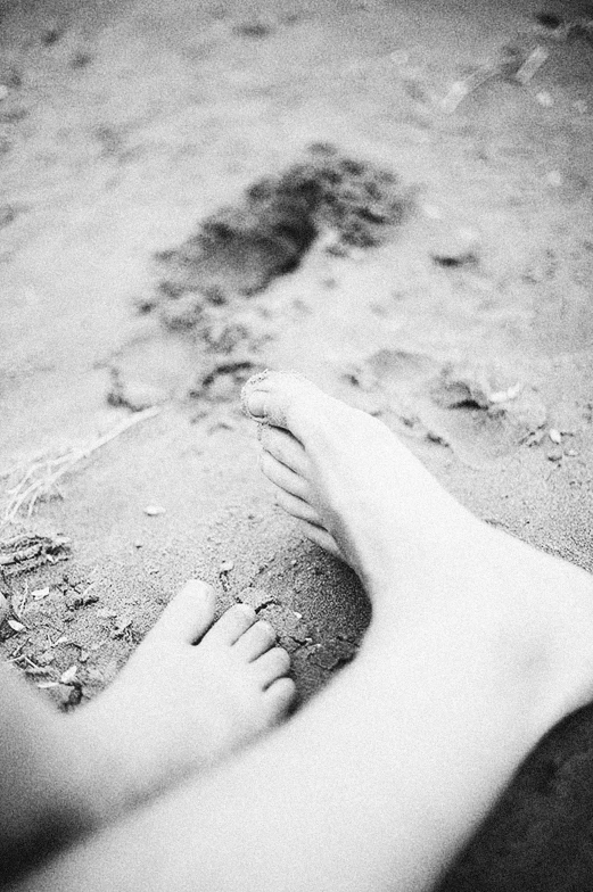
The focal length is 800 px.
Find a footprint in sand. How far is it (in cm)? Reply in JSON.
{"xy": [455, 404], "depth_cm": 73.8}
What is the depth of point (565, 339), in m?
0.77
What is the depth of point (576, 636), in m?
0.57
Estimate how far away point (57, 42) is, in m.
1.10
